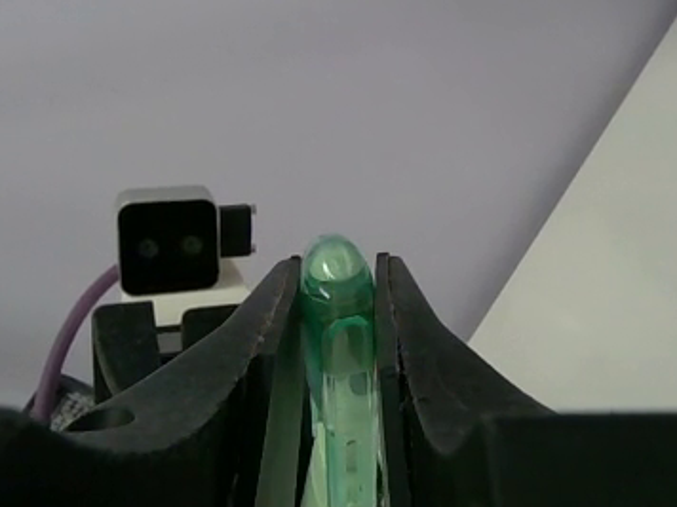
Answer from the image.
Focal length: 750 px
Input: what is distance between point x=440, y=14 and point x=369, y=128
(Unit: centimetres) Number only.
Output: 13.4
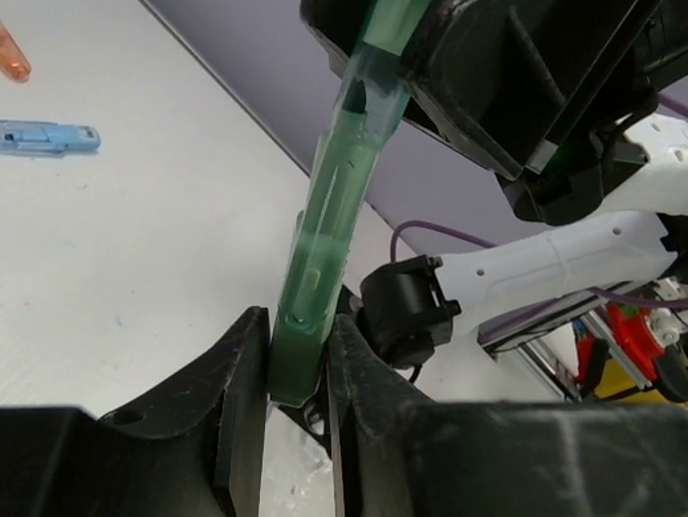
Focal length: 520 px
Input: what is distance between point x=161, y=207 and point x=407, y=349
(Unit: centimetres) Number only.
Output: 26.1
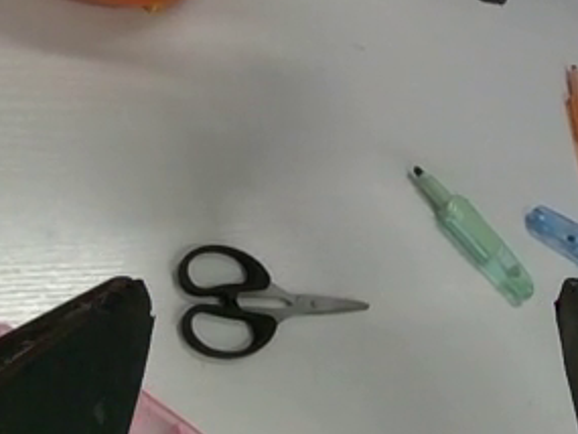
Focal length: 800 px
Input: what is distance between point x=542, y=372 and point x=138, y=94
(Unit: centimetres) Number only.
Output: 30.6
